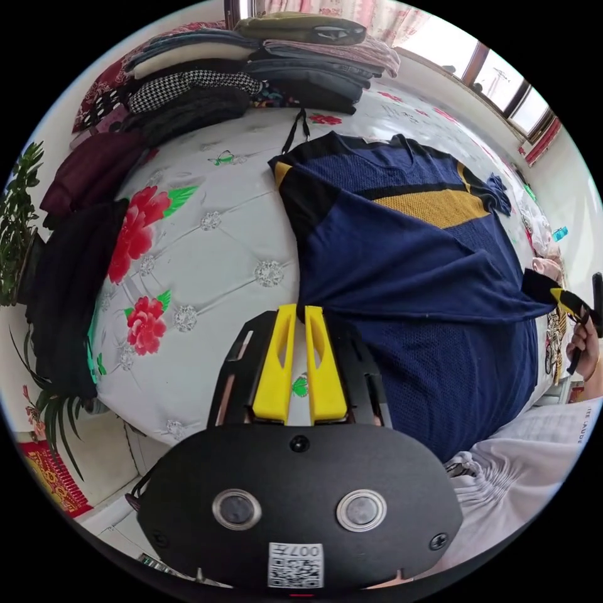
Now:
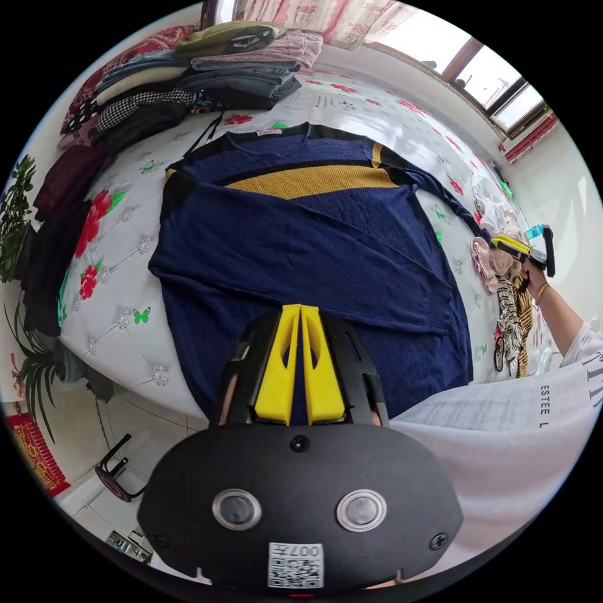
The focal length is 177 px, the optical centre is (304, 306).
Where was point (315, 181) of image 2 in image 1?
[447, 209]
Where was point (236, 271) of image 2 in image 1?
[426, 314]
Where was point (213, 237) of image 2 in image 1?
[391, 270]
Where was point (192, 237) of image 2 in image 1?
[363, 267]
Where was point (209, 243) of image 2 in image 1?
[389, 278]
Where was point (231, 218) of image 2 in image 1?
[402, 246]
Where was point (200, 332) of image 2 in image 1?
[396, 391]
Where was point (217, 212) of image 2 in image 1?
[382, 236]
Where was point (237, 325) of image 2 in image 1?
[430, 374]
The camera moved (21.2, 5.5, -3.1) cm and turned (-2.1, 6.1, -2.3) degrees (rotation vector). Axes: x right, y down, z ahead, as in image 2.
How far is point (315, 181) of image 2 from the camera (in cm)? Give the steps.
Match in image 1: (447, 209)
Lens distortion: too large to triangulate
Depth by eye ≈ 26.8 cm
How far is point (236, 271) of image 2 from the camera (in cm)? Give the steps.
Match in image 1: (426, 314)
Lens distortion: too large to triangulate
Depth by eye ≈ 22.2 cm
